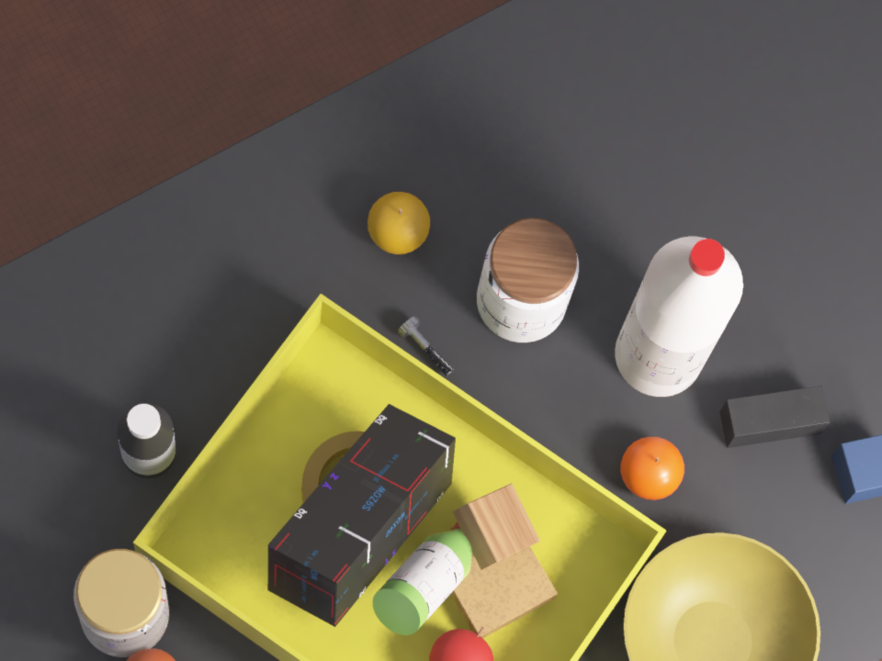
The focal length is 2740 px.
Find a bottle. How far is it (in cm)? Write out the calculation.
Position in the image: (678, 315)
Endpoints: (637, 293), (717, 338)
Size in pixels = sqrt((717 - 637)**2 + (338 - 293)**2) = 92 px
Real size ~ 8.5 cm
Distance from the camera = focal length * real size / size in pixels = 2740 * 8.5 / 92 = 253.2 cm
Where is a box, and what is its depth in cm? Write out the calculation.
Position in the image: (360, 514)
Endpoints: (288, 602), (431, 426)
Size in pixels = sqrt((431 - 288)**2 + (602 - 426)**2) = 227 px
Real size ~ 21.6 cm
Distance from the camera = focal length * real size / size in pixels = 2740 * 21.6 / 227 = 260.7 cm
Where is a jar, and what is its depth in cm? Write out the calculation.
Position in the image: (121, 602)
Endpoints: (78, 616), (164, 588)
Size in pixels = sqrt((164 - 78)**2 + (616 - 588)**2) = 90 px
Real size ~ 8.2 cm
Distance from the camera = focal length * real size / size in pixels = 2740 * 8.2 / 90 = 249.6 cm
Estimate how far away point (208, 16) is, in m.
3.457
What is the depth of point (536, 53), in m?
2.796
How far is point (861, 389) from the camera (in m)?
2.713
